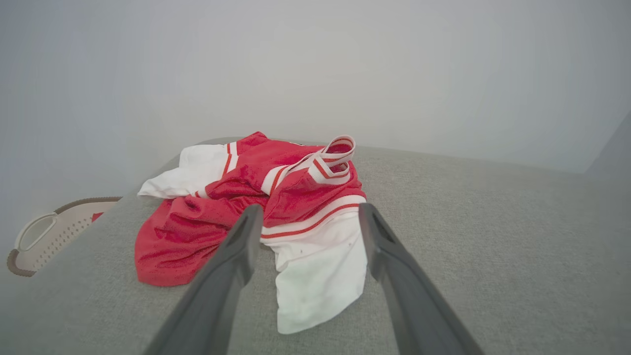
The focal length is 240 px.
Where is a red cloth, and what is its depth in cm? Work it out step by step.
Position in the image: (185, 230)
Endpoints: (135, 249), (353, 143)
Apparent size = √((353 - 135)² + (249 - 143)²) = 242 px
Actual size ≈ 21.8 cm
Distance from the camera = focal length · actual size / apparent size = 240 · 21.8 / 242 = 21.6 cm
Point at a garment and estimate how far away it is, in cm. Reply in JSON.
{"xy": [288, 176], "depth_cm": 21.7}
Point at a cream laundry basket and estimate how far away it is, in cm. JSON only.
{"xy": [53, 230], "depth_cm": 57.3}
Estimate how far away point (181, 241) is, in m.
0.205
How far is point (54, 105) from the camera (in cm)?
54.7
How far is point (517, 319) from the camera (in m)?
0.186
